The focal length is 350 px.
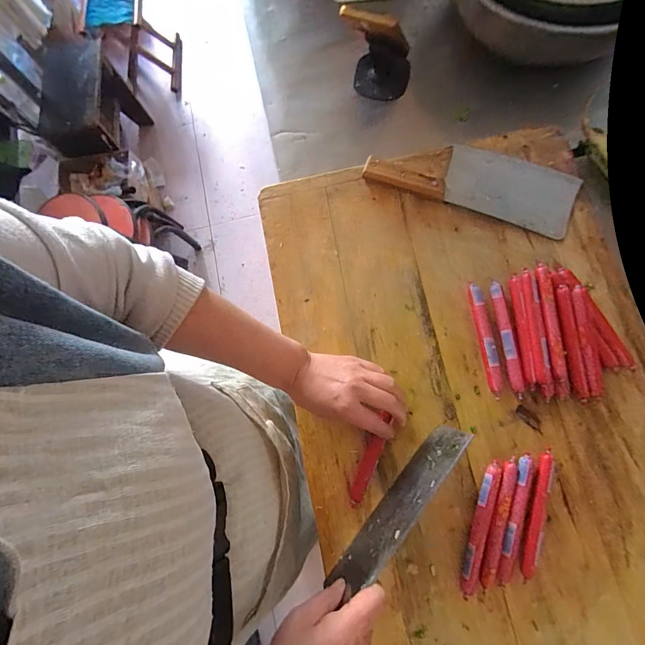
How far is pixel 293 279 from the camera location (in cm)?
47.3

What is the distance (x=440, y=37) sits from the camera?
0.680 metres

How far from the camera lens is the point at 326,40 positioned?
0.652 meters

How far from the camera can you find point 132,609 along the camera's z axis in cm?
15.0

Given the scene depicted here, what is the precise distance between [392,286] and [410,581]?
349 mm

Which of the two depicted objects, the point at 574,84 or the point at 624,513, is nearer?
the point at 624,513

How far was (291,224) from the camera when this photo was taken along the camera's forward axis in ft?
1.613

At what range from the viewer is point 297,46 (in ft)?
2.106

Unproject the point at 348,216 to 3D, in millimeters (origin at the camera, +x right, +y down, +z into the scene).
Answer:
(37, -150, 497)

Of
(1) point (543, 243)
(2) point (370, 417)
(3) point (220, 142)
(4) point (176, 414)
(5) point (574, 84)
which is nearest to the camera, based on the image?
(4) point (176, 414)

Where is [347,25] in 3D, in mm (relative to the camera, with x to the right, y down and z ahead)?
(46, -545, 649)

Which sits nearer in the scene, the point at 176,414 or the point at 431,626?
the point at 176,414

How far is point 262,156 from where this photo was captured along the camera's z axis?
1.492m

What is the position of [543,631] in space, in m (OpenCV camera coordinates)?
(0.243, 0.340, 0.389)

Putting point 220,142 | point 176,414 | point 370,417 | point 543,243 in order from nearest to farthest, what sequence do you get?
point 176,414
point 370,417
point 543,243
point 220,142

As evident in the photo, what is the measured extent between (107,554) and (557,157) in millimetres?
635

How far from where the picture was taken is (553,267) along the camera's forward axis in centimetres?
46.0

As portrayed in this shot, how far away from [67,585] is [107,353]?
0.098m

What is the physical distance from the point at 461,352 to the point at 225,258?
121.2 cm

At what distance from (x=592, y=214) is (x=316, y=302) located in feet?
1.280

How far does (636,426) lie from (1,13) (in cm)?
183.5

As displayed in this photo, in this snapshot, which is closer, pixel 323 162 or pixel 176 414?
pixel 176 414

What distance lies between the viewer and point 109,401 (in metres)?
0.175
